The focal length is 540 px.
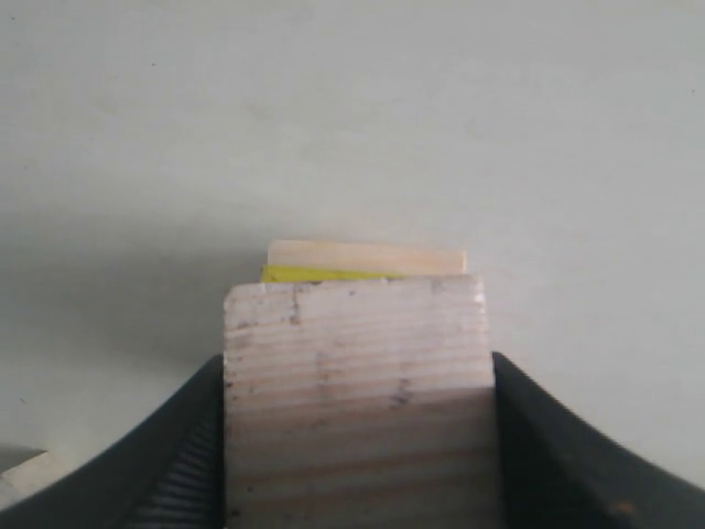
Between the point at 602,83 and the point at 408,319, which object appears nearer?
the point at 408,319

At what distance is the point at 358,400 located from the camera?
0.097 m

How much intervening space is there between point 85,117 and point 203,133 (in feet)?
0.231

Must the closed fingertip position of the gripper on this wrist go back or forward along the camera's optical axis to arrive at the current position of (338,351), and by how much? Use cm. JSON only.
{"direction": "back", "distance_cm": 2.1}

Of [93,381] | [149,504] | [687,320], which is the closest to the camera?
[149,504]

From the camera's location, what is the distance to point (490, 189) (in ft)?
0.972

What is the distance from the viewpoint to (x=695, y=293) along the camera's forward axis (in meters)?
0.285

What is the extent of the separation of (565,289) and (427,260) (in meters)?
0.112

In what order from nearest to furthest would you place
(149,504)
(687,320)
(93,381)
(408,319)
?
(149,504), (408,319), (687,320), (93,381)

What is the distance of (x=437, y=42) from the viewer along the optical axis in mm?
305

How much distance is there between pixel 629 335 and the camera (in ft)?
0.937

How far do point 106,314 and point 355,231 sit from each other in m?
0.148

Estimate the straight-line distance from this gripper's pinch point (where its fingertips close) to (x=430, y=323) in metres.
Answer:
0.030

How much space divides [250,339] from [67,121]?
277mm

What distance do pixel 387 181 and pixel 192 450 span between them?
0.230m

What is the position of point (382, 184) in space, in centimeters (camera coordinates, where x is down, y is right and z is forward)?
(-3.3, 1.8, 30.1)

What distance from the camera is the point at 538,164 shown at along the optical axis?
0.295 meters

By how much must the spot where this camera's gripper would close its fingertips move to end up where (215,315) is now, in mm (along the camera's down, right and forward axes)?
(7, -77, 183)

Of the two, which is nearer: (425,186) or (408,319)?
(408,319)

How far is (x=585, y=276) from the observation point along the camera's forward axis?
0.289 metres

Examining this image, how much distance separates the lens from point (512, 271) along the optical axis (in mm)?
292

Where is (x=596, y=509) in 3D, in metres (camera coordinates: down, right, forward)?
(0.031, 0.029, 0.064)

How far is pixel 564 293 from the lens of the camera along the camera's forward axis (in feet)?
0.949

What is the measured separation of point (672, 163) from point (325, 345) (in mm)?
266

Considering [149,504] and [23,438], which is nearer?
[149,504]

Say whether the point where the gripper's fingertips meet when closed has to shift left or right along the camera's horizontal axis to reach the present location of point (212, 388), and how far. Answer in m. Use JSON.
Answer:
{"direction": "left", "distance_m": 0.027}

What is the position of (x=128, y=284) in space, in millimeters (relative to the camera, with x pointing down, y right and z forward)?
(24, -125, 308)
